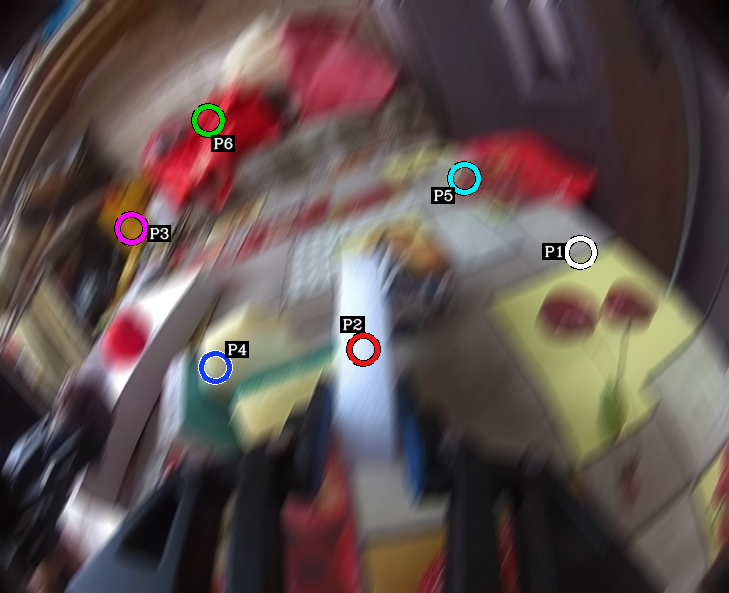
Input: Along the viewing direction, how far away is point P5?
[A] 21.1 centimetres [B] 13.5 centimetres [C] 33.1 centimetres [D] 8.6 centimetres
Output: [C] 33.1 centimetres
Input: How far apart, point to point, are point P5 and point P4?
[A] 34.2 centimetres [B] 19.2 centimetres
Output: [A] 34.2 centimetres
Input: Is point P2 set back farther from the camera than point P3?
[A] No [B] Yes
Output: [A] No
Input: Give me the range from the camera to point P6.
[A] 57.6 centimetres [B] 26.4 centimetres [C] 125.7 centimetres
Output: [A] 57.6 centimetres
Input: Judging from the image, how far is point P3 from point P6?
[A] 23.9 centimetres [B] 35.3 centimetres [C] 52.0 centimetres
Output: [C] 52.0 centimetres
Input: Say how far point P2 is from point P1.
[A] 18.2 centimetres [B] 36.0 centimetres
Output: [A] 18.2 centimetres
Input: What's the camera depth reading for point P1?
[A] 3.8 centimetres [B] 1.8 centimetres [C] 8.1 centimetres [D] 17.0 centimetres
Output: [D] 17.0 centimetres
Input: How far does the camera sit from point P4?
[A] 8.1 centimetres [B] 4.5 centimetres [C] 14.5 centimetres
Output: [C] 14.5 centimetres
